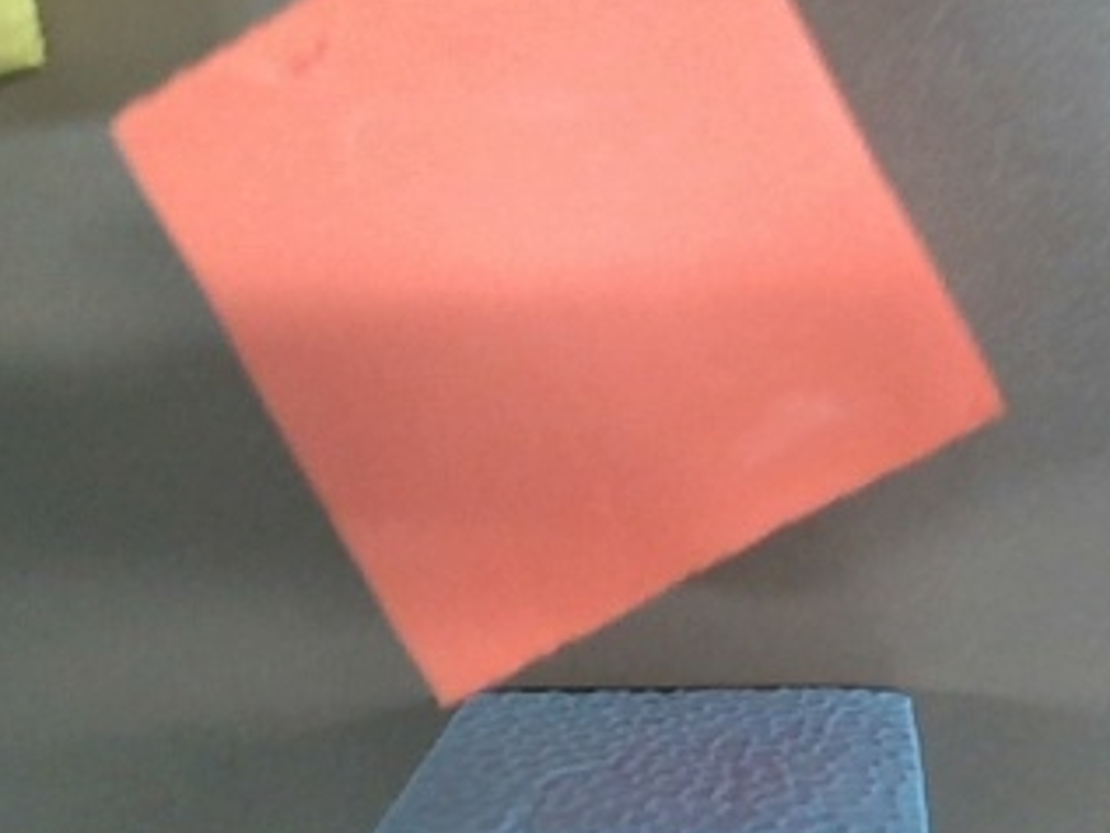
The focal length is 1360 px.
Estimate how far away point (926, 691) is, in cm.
18.7
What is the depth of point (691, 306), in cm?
12.0
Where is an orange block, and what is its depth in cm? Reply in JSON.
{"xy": [537, 222], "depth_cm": 11.9}
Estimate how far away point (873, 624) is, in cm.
18.6
